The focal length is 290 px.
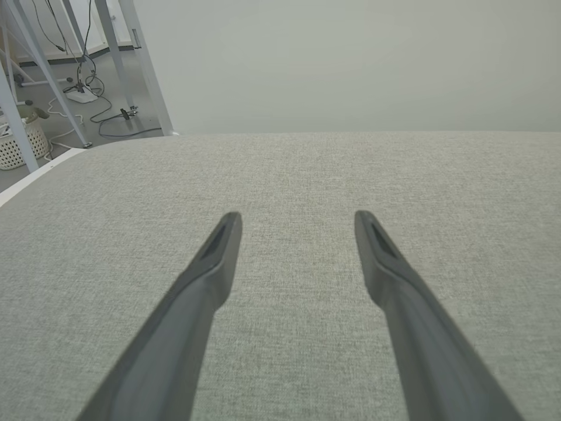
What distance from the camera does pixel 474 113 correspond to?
51.8 centimetres

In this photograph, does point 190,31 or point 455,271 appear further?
point 190,31

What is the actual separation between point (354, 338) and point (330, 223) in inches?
3.42

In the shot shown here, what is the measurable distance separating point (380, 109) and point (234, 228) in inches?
21.05

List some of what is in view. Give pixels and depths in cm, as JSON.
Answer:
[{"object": "white basket", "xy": [9, 149], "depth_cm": 103.0}, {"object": "grey padded bench", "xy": [438, 187], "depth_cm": 24.0}]

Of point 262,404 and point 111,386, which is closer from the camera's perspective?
point 111,386

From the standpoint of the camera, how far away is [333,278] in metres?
0.181

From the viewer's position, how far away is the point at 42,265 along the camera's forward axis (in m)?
0.215

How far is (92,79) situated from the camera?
1849mm

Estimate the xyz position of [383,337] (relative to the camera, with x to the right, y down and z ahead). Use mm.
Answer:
(55, 68, 152)

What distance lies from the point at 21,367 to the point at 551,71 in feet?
2.459

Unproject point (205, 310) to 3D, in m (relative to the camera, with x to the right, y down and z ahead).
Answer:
(-0.019, 0.025, 0.074)

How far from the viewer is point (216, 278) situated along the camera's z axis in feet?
0.258

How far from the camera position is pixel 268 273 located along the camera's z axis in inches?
7.40

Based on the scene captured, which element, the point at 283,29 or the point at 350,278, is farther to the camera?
the point at 283,29

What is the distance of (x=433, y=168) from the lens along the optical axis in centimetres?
26.4

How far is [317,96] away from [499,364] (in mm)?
509

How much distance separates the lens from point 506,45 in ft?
1.434
